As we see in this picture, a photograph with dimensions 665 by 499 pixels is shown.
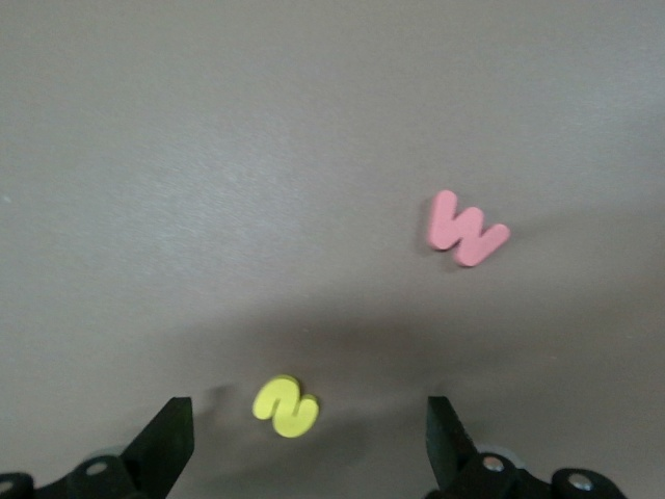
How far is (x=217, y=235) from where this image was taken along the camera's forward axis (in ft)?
0.572

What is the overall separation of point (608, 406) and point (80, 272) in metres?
0.245

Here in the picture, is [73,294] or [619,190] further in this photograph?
[619,190]

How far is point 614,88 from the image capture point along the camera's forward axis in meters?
0.192

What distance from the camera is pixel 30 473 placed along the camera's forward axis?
0.165 meters

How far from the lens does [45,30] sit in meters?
0.171

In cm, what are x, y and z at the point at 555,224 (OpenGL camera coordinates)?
(10.3, 1.4, -18.7)

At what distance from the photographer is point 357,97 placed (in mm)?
182

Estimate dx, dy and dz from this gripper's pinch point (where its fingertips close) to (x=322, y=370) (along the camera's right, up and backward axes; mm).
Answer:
(5, 11, -12)

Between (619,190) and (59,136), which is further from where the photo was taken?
(619,190)

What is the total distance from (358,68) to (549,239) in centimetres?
11.8

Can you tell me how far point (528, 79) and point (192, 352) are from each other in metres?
0.197

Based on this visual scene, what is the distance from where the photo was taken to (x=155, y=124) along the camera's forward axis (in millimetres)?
174

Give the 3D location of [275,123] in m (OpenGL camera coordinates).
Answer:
(-0.027, 0.058, -0.178)

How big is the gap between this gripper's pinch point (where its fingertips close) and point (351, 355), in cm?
2.8

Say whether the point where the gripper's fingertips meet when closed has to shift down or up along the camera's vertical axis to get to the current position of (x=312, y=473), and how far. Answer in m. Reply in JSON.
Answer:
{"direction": "down", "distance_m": 0.033}

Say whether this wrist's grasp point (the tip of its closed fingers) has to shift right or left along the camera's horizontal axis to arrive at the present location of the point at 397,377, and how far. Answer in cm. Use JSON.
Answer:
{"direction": "right", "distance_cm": 3.8}

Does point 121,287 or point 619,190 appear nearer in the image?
point 121,287

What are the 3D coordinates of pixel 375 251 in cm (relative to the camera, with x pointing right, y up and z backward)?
(1.8, 0.1, -18.0)

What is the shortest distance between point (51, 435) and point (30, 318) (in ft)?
0.161

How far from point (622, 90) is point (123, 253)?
9.55 inches

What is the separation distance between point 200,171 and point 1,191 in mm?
82

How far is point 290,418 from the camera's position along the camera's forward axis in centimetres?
17.1

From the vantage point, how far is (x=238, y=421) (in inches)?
6.79

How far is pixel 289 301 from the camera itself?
6.92 inches
